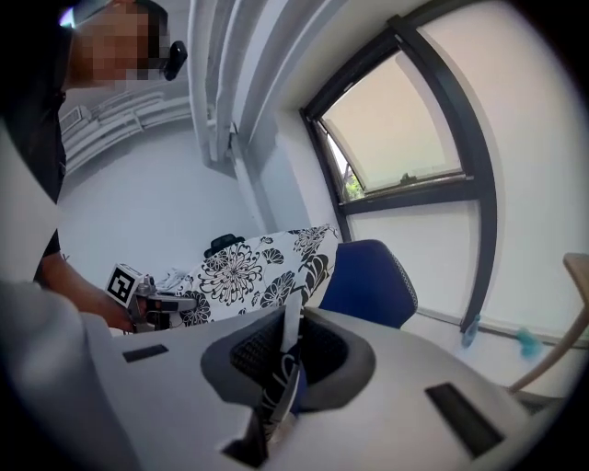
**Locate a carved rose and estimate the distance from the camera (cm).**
No carved rose in view, so I can't say.

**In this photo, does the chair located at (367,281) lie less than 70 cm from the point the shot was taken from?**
yes

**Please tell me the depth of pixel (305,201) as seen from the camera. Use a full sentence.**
From the viewpoint of this photo, pixel (305,201) is 91.5 cm away.

